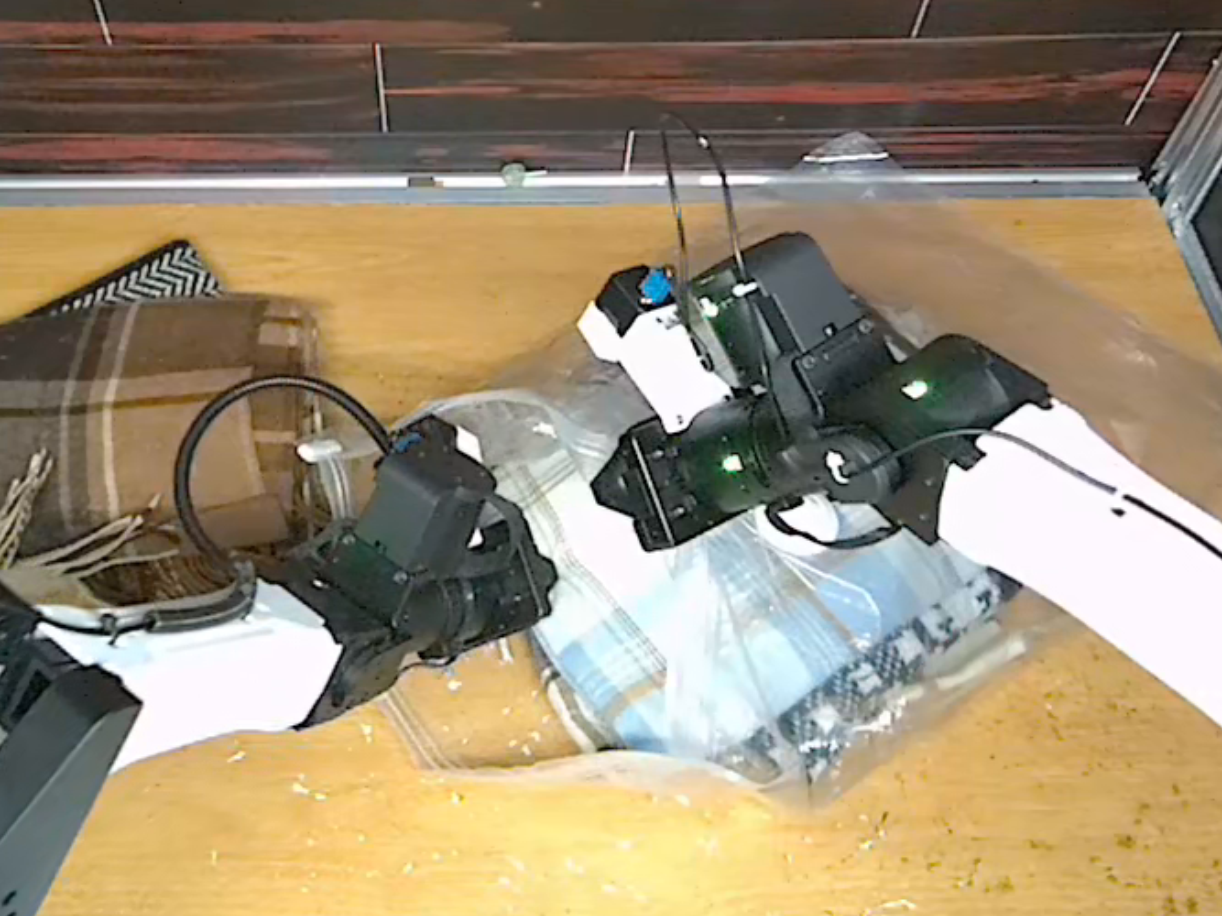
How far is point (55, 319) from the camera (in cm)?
109.4
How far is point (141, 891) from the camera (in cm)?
84.9
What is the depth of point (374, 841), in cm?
86.7
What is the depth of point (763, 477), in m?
0.671
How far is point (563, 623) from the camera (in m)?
0.894
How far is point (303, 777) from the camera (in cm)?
89.0
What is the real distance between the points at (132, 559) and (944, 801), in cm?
57.3
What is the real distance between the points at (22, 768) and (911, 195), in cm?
97.7
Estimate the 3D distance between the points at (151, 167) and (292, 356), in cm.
30.8
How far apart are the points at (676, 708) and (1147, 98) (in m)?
0.782
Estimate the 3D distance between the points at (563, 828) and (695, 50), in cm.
63.8
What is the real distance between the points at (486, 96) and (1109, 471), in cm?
73.6
